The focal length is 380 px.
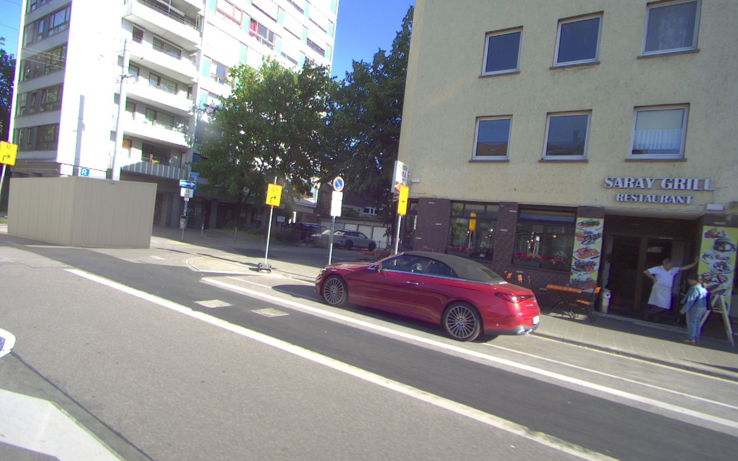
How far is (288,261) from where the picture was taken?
1644 cm

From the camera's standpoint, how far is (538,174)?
11.4 m

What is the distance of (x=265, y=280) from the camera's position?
10.5 m

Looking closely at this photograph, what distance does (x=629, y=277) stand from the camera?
13690 millimetres

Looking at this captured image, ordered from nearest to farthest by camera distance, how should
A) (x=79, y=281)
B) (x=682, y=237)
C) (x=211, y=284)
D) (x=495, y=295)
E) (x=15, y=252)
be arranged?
(x=495, y=295), (x=79, y=281), (x=211, y=284), (x=15, y=252), (x=682, y=237)

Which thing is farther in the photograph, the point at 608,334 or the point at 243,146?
the point at 243,146

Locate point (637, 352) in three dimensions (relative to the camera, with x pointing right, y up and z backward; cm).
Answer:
(519, -208, -738)

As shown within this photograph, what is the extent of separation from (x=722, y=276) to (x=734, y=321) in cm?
105

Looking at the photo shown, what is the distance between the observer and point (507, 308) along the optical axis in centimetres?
636

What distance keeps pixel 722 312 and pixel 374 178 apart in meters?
13.6

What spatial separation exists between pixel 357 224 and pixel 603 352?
39.0 meters

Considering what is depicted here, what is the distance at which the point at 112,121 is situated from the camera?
93.4 ft

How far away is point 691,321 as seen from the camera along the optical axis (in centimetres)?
847

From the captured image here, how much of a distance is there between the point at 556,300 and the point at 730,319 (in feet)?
12.1

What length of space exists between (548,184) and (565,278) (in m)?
2.71

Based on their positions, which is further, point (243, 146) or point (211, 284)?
point (243, 146)

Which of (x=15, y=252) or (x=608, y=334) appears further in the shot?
(x=15, y=252)

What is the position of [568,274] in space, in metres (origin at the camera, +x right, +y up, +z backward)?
(5.68, -0.94, -10.88)

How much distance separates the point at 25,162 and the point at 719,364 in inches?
1612

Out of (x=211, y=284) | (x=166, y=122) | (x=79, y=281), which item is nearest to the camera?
(x=79, y=281)

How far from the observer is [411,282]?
7.24 meters

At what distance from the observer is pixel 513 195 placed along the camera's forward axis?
11786mm

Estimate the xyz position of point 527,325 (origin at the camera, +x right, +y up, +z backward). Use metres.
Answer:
(2.61, -1.37, -6.33)
